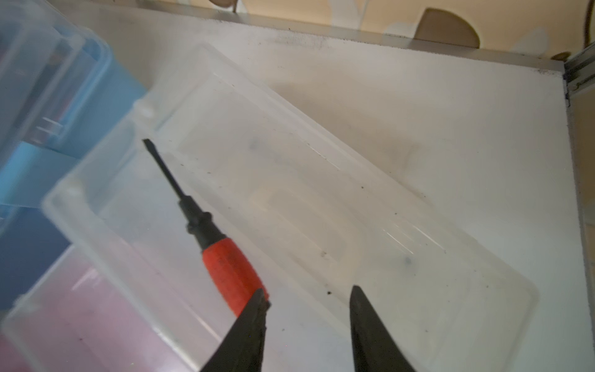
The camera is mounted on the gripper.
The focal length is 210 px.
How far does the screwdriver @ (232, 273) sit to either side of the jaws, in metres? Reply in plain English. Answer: The off-center distance of the screwdriver @ (232, 273) from the gripper centerline is 0.036 m to the left.
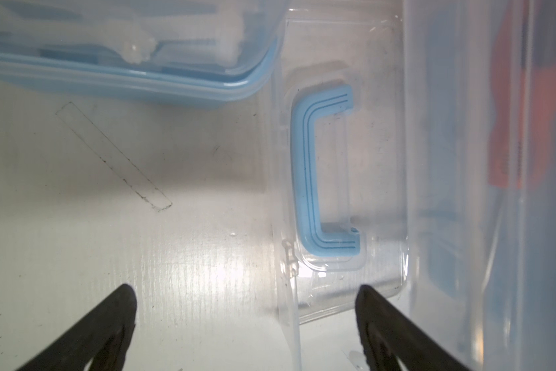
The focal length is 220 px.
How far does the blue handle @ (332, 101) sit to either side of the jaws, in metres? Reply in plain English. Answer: The off-center distance of the blue handle @ (332, 101) from the gripper centerline is 0.073 m to the right.
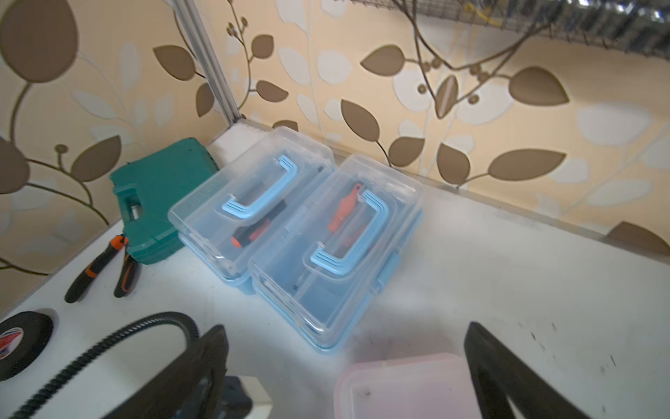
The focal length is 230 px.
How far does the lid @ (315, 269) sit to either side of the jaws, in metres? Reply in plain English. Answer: The off-center distance of the lid @ (315, 269) from the gripper centerline is 0.031 m to the left.
